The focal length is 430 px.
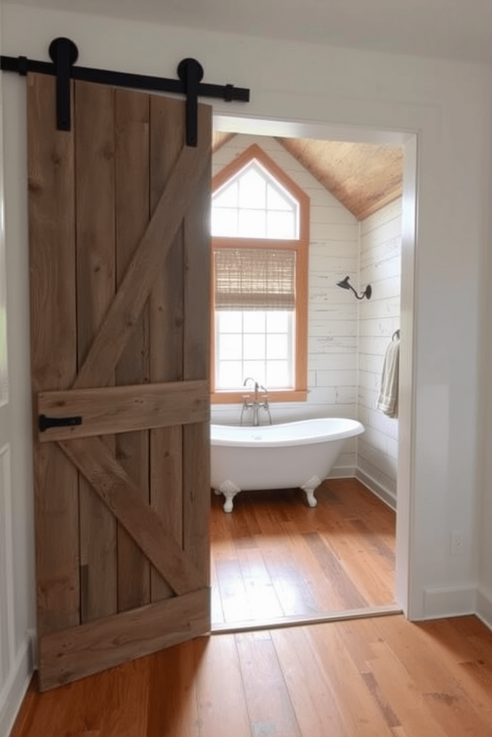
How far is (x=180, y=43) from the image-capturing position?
1.76 m

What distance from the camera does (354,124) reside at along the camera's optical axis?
6.31 ft

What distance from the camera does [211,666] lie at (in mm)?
1737

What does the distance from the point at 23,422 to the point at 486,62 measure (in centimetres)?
257

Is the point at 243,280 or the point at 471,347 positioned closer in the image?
the point at 471,347

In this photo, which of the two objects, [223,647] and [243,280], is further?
[243,280]

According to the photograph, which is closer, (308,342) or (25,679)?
(25,679)

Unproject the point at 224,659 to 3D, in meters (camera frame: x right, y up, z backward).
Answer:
(-0.09, -1.20, -1.77)

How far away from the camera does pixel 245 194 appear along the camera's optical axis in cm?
400

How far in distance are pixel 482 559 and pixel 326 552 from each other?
3.01 ft

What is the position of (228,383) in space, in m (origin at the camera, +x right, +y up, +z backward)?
(-0.16, -0.14, -4.05)

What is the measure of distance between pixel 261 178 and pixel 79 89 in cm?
263

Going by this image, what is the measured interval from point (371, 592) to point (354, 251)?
2.93m

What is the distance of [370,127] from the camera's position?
194cm

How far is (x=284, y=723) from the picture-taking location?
1475 millimetres

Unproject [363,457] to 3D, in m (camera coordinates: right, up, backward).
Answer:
(1.09, -0.82, -3.97)

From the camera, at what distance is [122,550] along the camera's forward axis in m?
1.78

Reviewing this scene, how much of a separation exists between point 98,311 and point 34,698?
1.46 m

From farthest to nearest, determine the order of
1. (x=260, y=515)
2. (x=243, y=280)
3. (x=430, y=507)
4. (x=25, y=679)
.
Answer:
1. (x=243, y=280)
2. (x=260, y=515)
3. (x=430, y=507)
4. (x=25, y=679)

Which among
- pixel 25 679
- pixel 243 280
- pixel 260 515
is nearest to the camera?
pixel 25 679

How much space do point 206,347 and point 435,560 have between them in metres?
1.50

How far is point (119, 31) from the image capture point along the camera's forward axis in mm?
1703

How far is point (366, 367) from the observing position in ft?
12.9
